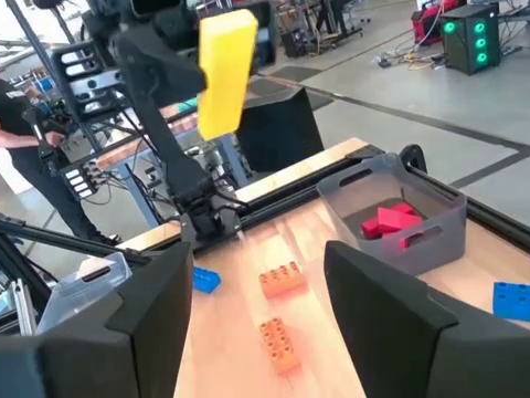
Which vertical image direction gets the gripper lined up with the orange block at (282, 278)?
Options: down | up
down
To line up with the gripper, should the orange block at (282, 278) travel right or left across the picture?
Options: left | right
left
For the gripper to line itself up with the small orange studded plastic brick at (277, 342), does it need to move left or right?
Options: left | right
right
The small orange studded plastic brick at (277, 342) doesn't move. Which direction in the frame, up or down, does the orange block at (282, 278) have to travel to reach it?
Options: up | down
down
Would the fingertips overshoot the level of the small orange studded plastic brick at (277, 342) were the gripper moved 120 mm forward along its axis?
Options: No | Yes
No
